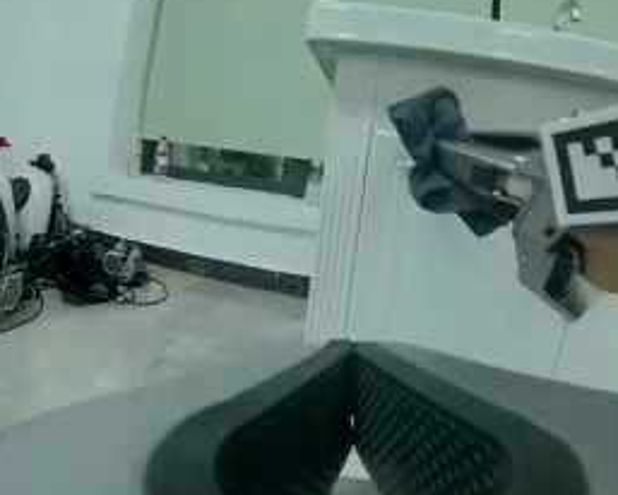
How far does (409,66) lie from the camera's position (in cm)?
36.2

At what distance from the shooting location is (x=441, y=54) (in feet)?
1.090

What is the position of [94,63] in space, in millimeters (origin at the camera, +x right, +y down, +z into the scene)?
(-1097, -866, 1534)

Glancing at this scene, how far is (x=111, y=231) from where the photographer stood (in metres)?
1.679

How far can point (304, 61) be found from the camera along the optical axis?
1482mm

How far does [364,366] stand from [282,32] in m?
1.709

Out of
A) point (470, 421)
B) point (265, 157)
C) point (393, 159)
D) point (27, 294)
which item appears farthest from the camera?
point (265, 157)

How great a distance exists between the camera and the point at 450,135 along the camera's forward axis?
0.898 feet

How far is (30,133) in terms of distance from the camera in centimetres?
168.5

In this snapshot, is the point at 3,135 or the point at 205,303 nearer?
the point at 205,303

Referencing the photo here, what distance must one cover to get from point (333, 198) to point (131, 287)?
124.6 centimetres

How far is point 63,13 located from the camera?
1512 millimetres

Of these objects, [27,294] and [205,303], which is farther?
[205,303]

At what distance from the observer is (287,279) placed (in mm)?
1676

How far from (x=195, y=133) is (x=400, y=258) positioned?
4.978 feet

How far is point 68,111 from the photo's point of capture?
5.288 ft

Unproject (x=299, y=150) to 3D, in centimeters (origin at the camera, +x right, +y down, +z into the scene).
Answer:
(-4.7, -43.2, 157.6)

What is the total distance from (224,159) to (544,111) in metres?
1.522

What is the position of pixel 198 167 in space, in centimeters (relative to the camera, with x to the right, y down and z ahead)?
(-54.7, -38.1, 172.1)

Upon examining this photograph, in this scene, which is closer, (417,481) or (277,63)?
(417,481)

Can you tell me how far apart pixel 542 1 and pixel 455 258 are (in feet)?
5.200

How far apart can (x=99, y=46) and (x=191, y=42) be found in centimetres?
47.3

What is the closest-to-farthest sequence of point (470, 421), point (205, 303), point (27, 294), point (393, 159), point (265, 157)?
point (470, 421) < point (393, 159) < point (27, 294) < point (205, 303) < point (265, 157)
